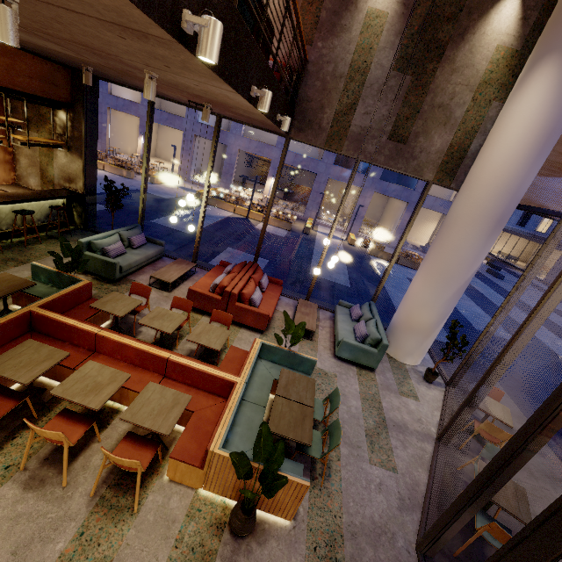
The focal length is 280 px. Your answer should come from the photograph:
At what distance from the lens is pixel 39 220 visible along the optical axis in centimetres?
854

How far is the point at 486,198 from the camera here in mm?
6051

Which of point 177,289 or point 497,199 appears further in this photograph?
point 177,289

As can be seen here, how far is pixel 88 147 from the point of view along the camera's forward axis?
869 cm

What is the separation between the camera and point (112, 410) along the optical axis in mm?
4246

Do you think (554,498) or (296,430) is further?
(554,498)

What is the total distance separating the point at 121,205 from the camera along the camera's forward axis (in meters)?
8.60

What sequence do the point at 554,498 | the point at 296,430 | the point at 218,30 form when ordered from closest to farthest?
the point at 218,30, the point at 296,430, the point at 554,498

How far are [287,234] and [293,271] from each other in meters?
6.34

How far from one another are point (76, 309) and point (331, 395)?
4.99m

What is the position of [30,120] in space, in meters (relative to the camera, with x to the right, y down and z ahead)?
(-7.61, -4.87, 8.53)

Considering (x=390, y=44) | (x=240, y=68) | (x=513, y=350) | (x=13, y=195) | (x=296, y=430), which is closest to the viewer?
(x=240, y=68)

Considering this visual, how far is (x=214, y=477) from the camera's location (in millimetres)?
3486

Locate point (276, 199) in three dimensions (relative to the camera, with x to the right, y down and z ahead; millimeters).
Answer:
(-452, -7606, 26312)

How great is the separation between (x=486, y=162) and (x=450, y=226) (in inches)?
56.4

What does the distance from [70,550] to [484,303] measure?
67.1 feet

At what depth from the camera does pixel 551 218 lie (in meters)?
7.37

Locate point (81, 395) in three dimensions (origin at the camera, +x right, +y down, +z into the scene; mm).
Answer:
(-2490, 1428, 3502)

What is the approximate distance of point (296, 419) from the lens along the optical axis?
410cm

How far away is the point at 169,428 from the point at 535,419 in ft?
12.9

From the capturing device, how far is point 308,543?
3447 mm

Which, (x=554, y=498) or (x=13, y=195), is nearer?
(x=554, y=498)

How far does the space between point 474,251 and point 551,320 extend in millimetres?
17784
